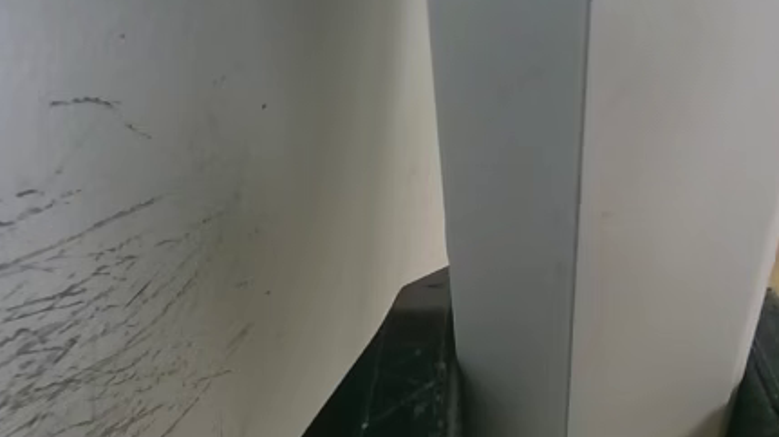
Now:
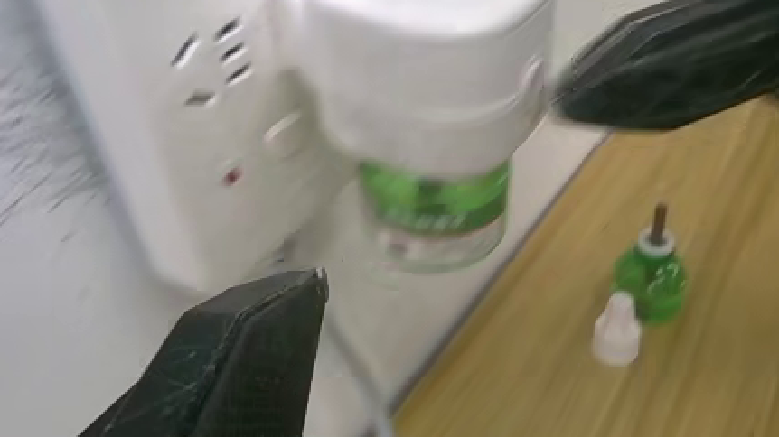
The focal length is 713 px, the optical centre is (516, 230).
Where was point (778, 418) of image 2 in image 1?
out of view
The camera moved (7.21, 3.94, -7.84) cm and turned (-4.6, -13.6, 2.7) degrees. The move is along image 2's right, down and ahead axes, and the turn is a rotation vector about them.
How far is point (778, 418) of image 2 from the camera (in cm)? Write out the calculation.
Match in image 1: out of view, so can't triangulate
Depth by eye ≈ 36.2 cm
